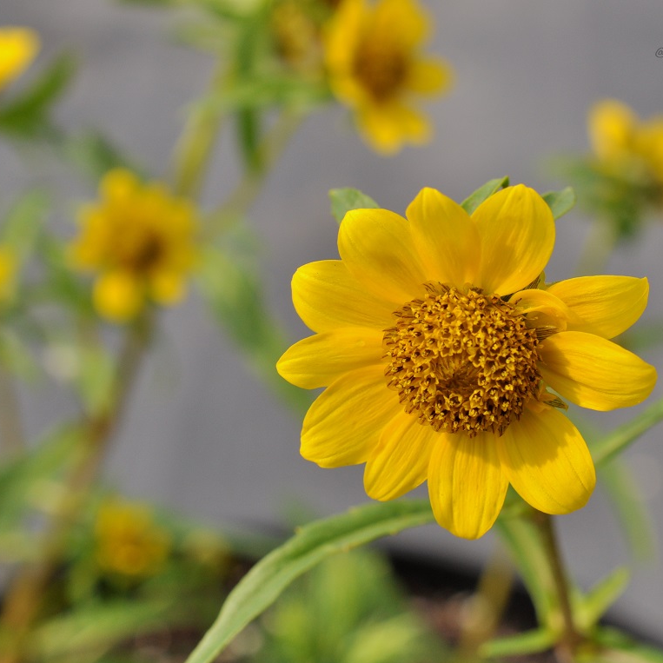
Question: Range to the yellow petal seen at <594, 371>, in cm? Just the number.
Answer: 13.7

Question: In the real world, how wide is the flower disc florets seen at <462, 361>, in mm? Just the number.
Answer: 18

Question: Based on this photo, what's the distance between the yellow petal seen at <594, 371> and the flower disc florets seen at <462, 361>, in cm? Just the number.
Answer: 1.7

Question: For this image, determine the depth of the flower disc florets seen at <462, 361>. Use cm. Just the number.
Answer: 14.7

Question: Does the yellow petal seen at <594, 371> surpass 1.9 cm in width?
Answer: No.

